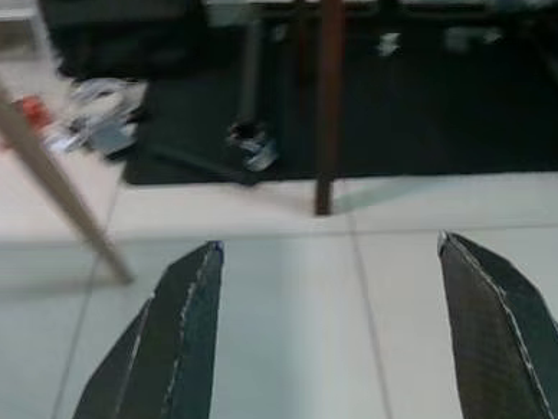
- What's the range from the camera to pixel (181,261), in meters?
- 0.100 m
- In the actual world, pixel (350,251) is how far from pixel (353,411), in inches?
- 12.9 in
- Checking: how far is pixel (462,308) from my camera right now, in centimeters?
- 9.9 cm
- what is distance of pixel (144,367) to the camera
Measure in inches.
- 3.0 in
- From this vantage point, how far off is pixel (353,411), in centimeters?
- 87.8 cm
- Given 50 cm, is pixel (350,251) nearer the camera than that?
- no
